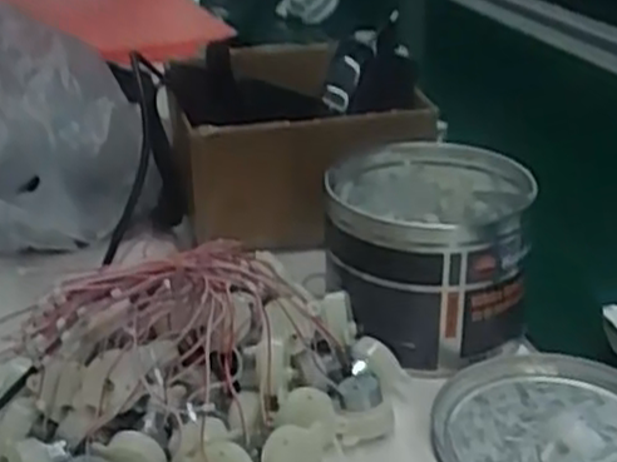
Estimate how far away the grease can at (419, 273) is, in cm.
59.2
